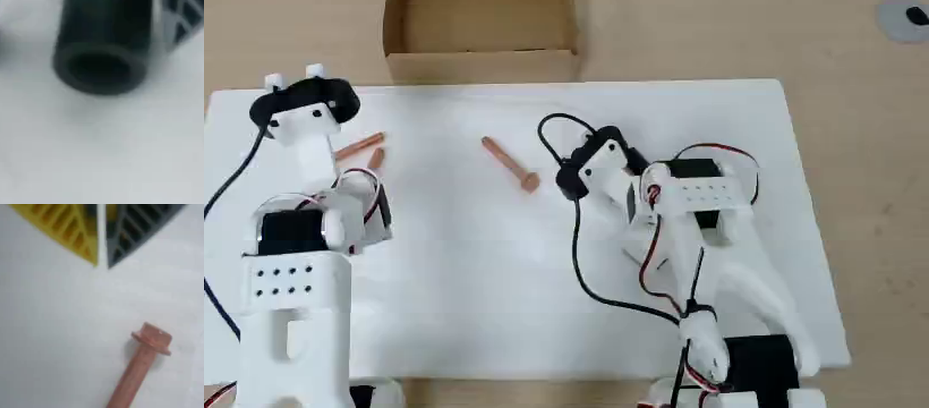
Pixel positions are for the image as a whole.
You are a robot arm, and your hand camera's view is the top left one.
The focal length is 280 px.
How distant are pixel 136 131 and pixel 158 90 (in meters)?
0.02

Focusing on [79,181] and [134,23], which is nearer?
[134,23]

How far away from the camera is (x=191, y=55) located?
11.3cm

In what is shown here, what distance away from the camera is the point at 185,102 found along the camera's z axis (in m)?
0.12

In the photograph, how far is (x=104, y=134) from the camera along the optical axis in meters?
0.13

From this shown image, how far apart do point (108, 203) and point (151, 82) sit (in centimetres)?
7.1

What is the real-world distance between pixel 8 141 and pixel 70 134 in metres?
0.03

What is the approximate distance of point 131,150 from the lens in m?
0.13

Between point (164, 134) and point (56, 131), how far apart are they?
0.05 meters

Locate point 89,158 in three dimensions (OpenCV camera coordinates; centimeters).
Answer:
(-0.6, 2.7, 13.8)

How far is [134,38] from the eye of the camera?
8.9 centimetres

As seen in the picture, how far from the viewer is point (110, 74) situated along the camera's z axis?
0.349 feet

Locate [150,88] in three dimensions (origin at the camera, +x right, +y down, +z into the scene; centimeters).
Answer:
(2.1, -0.6, 12.1)

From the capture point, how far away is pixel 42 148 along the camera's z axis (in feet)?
0.45

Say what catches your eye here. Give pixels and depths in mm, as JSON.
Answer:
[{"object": "black sleeve", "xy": [102, 34], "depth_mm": 86}]

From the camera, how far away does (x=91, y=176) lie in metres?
0.14
